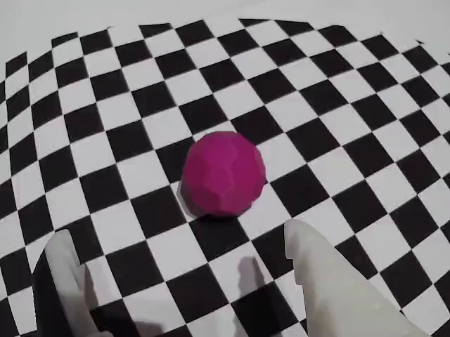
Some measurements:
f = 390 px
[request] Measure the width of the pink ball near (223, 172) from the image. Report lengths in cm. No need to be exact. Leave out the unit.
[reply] 3
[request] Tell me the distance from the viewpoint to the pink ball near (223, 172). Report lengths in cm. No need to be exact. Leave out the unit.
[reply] 14
